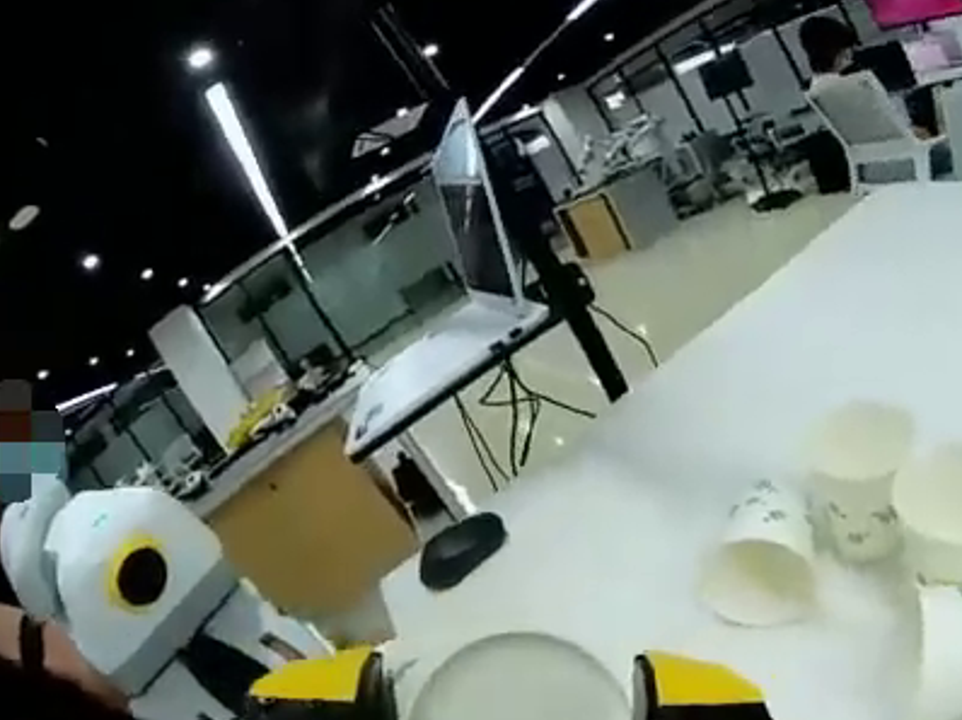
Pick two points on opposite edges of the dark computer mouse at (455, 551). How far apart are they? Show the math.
Real size ≈ 10.0 cm
Edge pixels: (422, 581), (496, 516)
Apparent size = sqrt((496 - 422)^2 + (581 - 516)^2) = 98 px
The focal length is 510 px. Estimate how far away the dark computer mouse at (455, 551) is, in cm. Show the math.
Depth = focal length * real size / apparent size = 510 * 10.0 / 98 = 52.0 cm
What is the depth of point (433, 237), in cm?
522.0
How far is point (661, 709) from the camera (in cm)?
8.2
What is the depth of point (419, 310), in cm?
523.2
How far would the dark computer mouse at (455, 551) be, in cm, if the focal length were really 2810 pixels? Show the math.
Depth = focal length * real size / apparent size = 2810 * 10.0 / 98 = 286.7 cm
